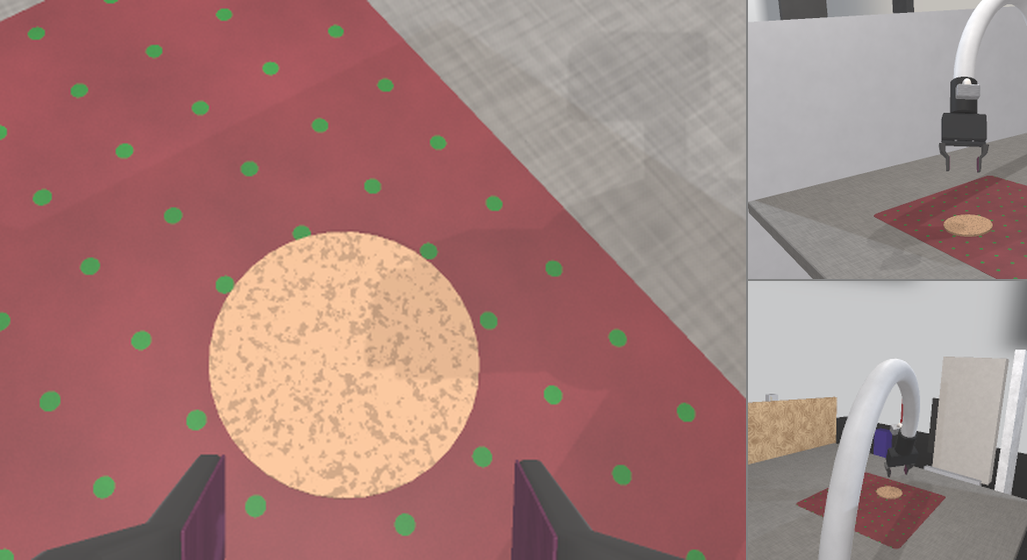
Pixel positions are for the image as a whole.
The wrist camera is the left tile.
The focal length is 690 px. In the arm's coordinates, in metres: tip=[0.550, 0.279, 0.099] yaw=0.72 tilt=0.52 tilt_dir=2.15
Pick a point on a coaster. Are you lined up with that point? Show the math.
Coaster: at (344, 365)
Where the gripper would land: (344, 521)
Error right in the picture ≈ -0.002 m
Error up in the picture ≈ 0.049 m
Picture right, in the arm's axes = (cos(yaw), sin(yaw)) = (cos(0.72), sin(0.72)) = (0.752, 0.659)
Picture up, in the arm's axes = (-sin(yaw), cos(yaw)) = (-0.659, 0.752)
Move = error right × picture right + error up × picture up = -0.002 × (0.752, 0.659) + 0.049 × (-0.659, 0.752) = (-0.034, 0.036) m
Goal = tip + move = (0.550, 0.279) + (-0.034, 0.036) = (0.516, 0.315) m
Distance to move = √((-0.034)² + 0.036²) = 0.050 m
Lined up (within 0.02 m)? 0.050 ≥ 0.02, so no
